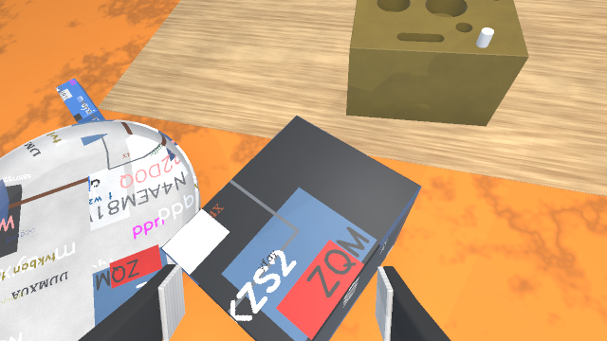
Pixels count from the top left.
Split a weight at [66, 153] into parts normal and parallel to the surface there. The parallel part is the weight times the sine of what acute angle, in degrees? 29°.
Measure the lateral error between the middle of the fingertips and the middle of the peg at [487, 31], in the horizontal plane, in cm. 23.3 cm.
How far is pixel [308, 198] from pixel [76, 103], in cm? 30.3 cm.
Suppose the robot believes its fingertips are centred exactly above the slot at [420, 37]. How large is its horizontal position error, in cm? 22.1 cm.
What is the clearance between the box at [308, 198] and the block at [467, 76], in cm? 9.1 cm.
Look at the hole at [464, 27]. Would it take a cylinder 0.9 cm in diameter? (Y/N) Y.
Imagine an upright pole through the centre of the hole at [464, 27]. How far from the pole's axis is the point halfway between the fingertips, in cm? 24.7 cm.
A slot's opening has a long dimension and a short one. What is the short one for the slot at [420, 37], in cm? 1.0 cm.
